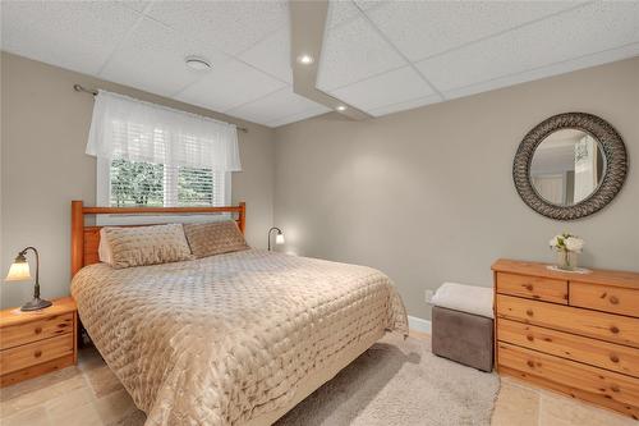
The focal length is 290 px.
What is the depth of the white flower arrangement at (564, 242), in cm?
210.7
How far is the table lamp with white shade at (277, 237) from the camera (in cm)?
406.2
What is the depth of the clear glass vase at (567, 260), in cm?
213.5
